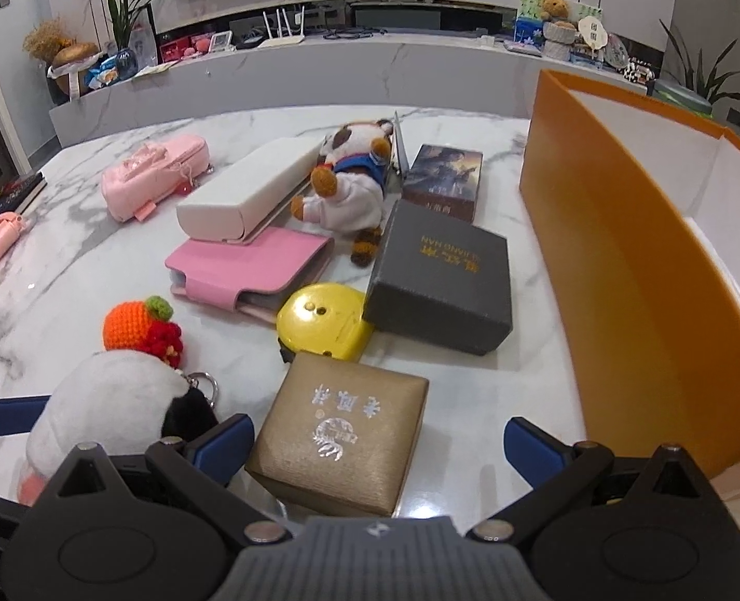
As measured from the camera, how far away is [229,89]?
1.657 m

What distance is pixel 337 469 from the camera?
0.129 m

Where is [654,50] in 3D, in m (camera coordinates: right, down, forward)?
(1.300, -1.196, 1.126)

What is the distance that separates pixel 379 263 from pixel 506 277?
0.072 meters

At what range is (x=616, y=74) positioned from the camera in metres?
1.227

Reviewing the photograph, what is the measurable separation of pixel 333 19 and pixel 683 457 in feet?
6.832

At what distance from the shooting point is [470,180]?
0.294 m

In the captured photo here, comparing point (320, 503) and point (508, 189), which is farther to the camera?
point (508, 189)

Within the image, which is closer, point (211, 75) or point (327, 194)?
point (327, 194)

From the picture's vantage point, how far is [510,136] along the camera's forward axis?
42.5 cm

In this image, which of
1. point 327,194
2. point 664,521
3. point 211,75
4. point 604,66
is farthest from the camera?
point 211,75

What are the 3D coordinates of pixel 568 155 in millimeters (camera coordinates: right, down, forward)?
(124, -93, 208)

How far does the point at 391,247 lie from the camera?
0.194m

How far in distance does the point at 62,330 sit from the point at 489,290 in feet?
1.042

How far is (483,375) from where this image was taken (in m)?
0.199

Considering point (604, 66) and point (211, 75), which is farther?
point (211, 75)

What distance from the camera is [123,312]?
0.193 metres

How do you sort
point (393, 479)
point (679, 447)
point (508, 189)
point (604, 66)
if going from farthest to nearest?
1. point (604, 66)
2. point (508, 189)
3. point (393, 479)
4. point (679, 447)

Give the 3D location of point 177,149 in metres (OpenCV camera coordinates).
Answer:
(-0.202, -0.160, 0.347)

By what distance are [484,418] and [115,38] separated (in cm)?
260.2

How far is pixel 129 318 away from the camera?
7.51 inches

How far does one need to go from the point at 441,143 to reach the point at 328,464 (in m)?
0.377
